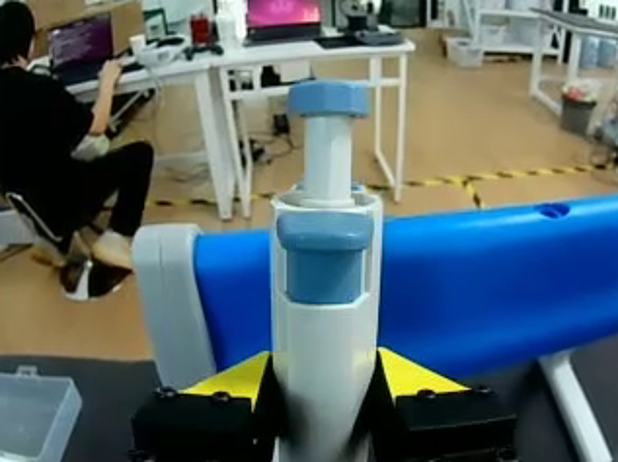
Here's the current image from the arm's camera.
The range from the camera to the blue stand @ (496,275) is 14 centimetres.
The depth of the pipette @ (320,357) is 8 centimetres.
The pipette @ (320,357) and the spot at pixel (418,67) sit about 400 centimetres from each other.
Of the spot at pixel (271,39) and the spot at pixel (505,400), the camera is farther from the spot at pixel (271,39).
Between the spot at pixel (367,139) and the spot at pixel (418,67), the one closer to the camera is the spot at pixel (367,139).
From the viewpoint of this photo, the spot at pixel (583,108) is 224 centimetres away.
